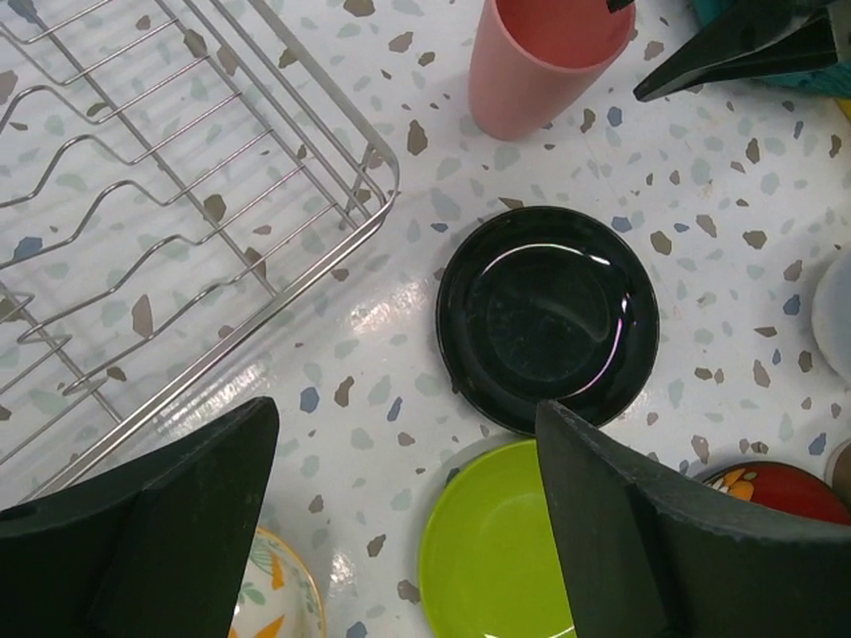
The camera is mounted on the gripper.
- Suppose the picture is rotated 360 degrees. Which side of the gripper would the salmon-pink cup then be on, left or right?
- right
- Would nudging the salmon-pink cup a little to the right in the camera's view make the gap between the salmon-pink cup and the gripper smaller or larger?
- larger
